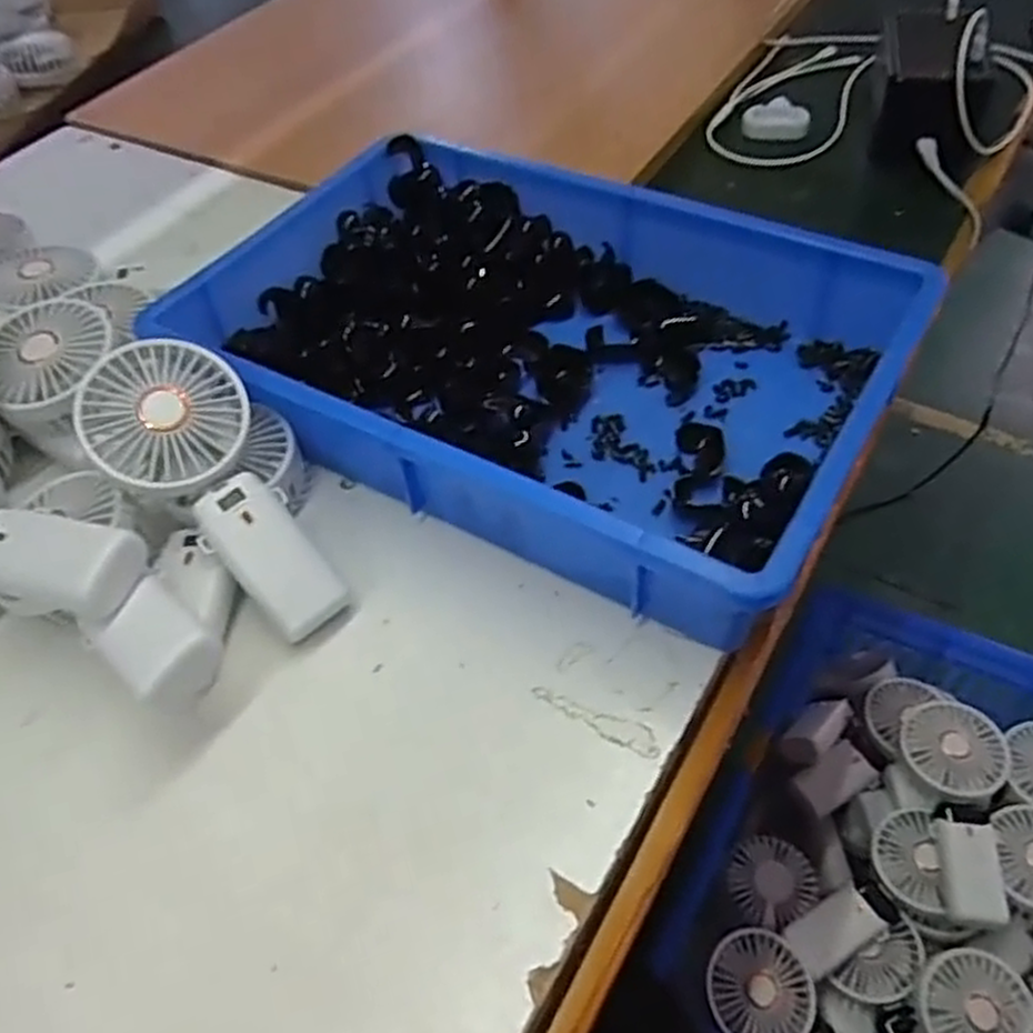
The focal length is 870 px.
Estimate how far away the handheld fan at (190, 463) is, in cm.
48.6
